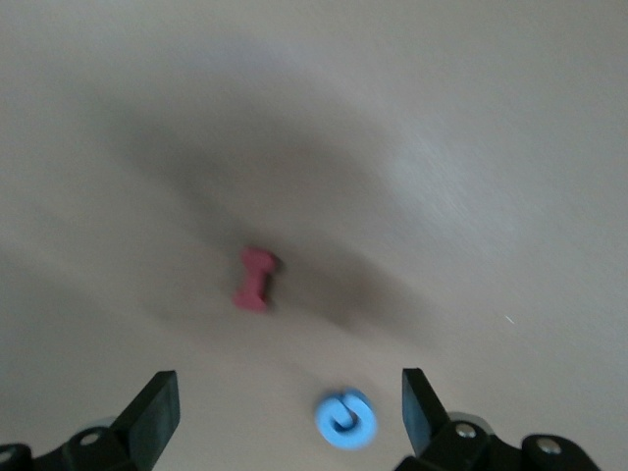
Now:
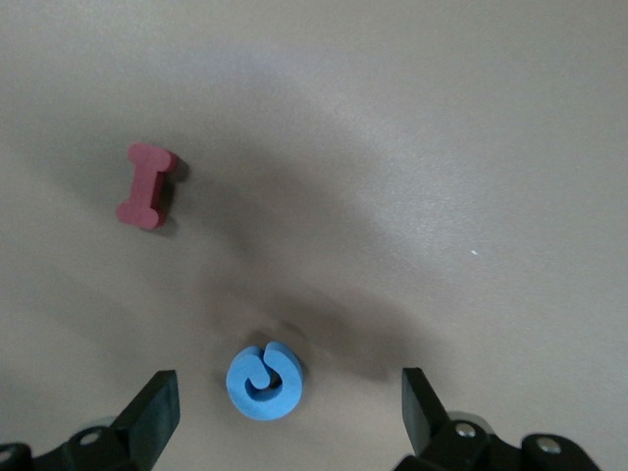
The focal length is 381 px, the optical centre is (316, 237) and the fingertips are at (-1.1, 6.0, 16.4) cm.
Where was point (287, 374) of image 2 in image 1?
[363, 413]
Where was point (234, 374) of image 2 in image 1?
[321, 413]
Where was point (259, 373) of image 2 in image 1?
[341, 413]
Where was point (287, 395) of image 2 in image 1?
[364, 430]
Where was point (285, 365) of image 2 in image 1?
[359, 406]
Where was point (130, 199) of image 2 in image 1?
[244, 293]
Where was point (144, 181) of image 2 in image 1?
[254, 279]
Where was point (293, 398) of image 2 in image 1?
[369, 432]
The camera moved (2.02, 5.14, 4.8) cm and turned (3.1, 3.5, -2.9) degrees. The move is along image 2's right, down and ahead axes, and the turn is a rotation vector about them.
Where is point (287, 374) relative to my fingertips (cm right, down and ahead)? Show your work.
Match in image 1: (363, 413)
Lens distortion: small
Without the rotation = (363, 413) rotated by (-3.1, -3.5, 2.9) degrees = (331, 439)
Shift in y = 439 − 374 = 65 px
Pixels from centre = 439 − 237 = 202 px
Depth = (focal length × move down − pixels from centre × move ahead) ÷ shift = (381 × 5.14 − 202 × 4.8) ÷ 65 = (1958.34 − 969.6) ÷ 65 = 988.74 ÷ 65 = 15.2 cm
Right of the camera = (x − centre x) × depth ÷ focal length = (287 − 316) × 15.2 ÷ 381 = -1.2 cm
Down from the camera = (y − centre y) × depth ÷ focal length = (374 − 237) × 15.2 ÷ 381 = 5.5 cm
From the fingertips = (right, down, depth) − fingertips = (-1.2, 5.5, 15.2) − (-1.1, 6.0, 16.4) = (-0.1, -0.5, -1.2) cm
Between the fingers? yes
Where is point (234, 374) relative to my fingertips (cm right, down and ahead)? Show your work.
Match in image 1: (321, 413)
Lens distortion: small
Without the rotation = (321, 413) rotated by (-3.1, -3.5, 2.9) degrees = (288, 438)
Shift in y = 438 − 374 = 64 px
Pixels from centre = 438 − 237 = 201 px
Depth = (focal length × move down − pixels from centre × move ahead) ÷ shift = (381 × 5.14 − 201 × 4.8) ÷ 64 = (1958.34 − 964.8) ÷ 64 = 993.54 ÷ 64 = 15.5 cm
Right of the camera = (x − centre x) × depth ÷ focal length = (234 − 316) × 15.5 ÷ 381 = -3.3 cm
Down from the camera = (y − centre y) × depth ÷ focal length = (374 − 237) × 15.5 ÷ 381 = 5.6 cm
From the fingertips = (right, down, depth) − fingertips = (-3.3, 5.6, 15.5) − (-1.1, 6.0, 16.4) = (-2.2, -0.4, -0.9) cm
Between the fingers? maybe
